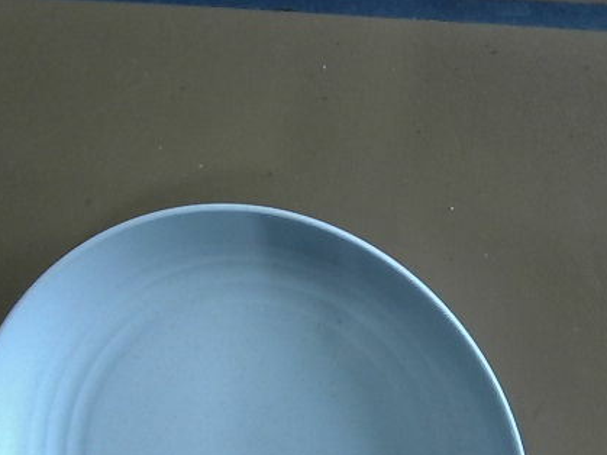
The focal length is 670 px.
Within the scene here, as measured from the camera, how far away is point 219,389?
27.4 centimetres

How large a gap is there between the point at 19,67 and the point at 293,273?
152mm

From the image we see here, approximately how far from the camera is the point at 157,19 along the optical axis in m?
0.29

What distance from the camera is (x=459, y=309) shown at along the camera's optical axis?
0.841 ft

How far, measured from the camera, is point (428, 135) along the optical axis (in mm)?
259

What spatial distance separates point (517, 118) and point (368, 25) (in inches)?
2.69

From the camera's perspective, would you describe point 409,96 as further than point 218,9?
No

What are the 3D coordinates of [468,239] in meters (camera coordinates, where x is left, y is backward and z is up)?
(-0.064, -0.255, -0.005)

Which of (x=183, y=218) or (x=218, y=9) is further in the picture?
(x=218, y=9)

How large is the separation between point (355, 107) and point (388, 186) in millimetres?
34

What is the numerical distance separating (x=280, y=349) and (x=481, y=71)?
13.4 centimetres

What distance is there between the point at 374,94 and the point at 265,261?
3.06 inches

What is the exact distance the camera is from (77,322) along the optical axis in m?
0.28

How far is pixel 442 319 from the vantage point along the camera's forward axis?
23.4cm

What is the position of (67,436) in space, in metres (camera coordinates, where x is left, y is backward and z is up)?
(0.099, -0.286, -0.088)

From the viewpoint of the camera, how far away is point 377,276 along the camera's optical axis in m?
0.24

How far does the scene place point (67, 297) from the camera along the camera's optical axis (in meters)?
0.27

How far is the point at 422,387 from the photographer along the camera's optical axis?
24.9 centimetres

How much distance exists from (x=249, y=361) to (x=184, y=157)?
0.09 metres

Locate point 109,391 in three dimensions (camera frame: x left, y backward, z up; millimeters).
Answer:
(80, -283, -68)
